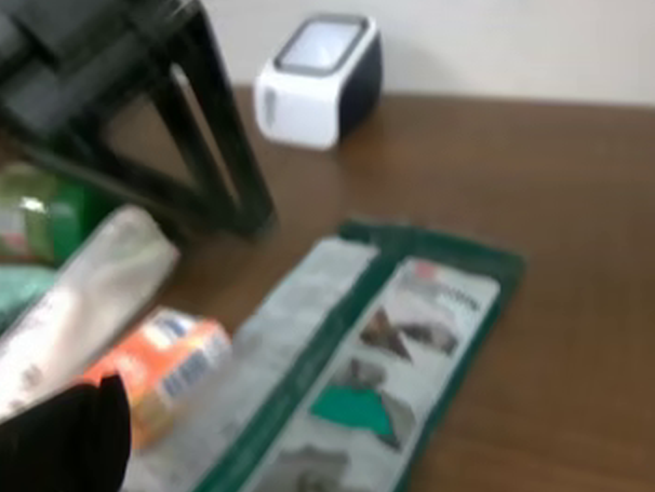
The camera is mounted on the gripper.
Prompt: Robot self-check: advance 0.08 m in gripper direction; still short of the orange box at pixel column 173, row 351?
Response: yes

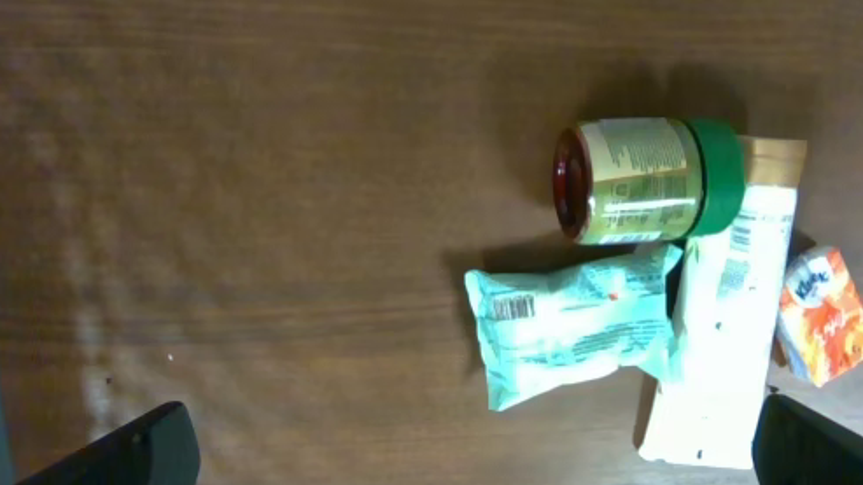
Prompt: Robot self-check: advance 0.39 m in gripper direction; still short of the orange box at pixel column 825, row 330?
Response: no

